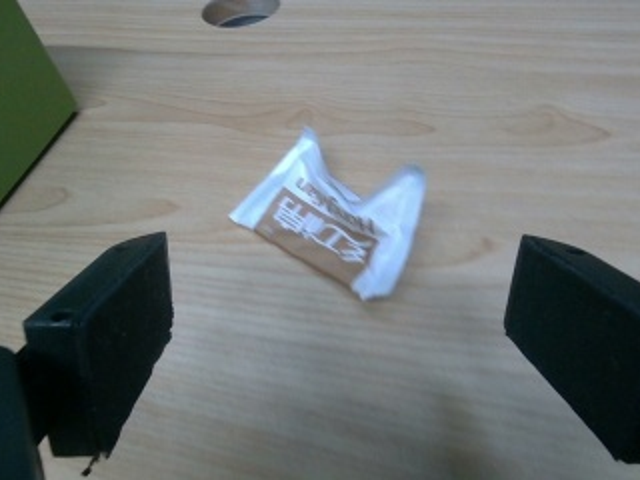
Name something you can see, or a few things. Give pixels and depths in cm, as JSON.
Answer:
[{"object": "single packet", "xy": [333, 215], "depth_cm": 15.3}]

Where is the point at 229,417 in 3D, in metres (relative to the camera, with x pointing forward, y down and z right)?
(0.120, 0.050, -0.026)

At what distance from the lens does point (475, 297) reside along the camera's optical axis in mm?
138

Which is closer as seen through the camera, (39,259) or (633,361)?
(633,361)

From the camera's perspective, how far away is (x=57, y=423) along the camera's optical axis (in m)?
0.06

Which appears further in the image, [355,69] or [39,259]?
[355,69]

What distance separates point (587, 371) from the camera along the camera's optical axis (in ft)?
0.25

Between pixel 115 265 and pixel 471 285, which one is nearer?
pixel 115 265

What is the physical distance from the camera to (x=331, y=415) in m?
0.12

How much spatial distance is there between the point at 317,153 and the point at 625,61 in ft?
0.51

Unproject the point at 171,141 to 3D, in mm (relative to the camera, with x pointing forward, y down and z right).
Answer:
(194, -45, -68)

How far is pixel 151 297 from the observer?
83mm

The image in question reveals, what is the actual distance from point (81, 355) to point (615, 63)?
24.4cm

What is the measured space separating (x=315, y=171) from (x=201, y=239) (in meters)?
0.05

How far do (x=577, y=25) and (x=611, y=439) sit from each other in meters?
0.23

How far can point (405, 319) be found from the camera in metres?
0.14

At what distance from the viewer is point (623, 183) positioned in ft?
0.53

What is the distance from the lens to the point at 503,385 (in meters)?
0.12
